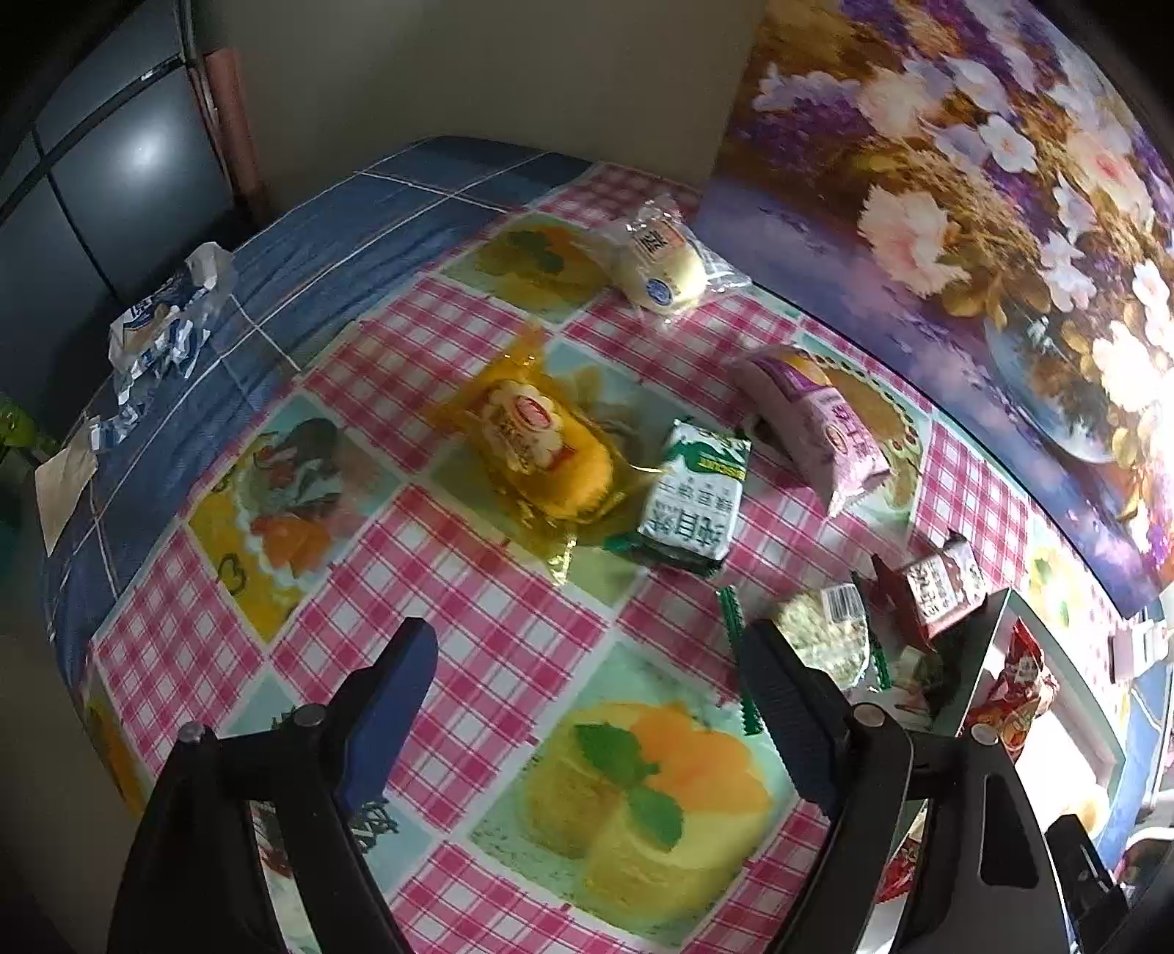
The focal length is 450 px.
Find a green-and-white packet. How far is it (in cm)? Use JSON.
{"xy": [694, 503], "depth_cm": 19.3}
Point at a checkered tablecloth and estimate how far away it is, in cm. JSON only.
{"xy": [470, 632], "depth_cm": 19.0}
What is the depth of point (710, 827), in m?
0.155
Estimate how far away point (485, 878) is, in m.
0.142
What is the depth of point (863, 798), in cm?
4.8
